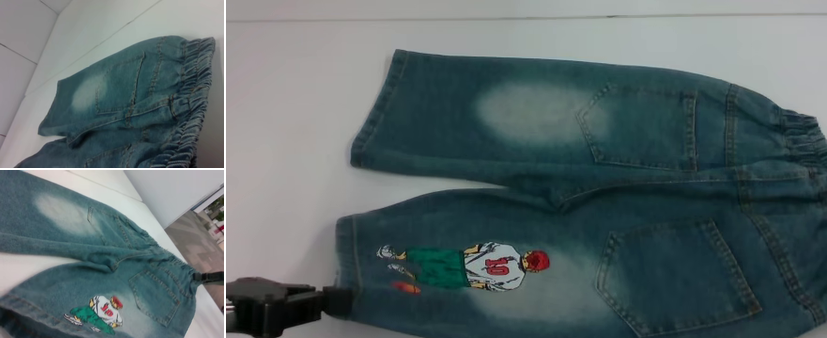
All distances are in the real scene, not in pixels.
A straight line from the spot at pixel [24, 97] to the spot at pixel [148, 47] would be 79.6 cm long.
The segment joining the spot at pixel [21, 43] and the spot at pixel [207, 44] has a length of 99.9 cm.
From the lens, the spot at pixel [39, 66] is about 106.4 cm away.
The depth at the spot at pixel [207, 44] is 28.4 cm.
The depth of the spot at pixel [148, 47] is 36.2 cm.
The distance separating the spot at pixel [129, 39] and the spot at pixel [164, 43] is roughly 15.9 cm.
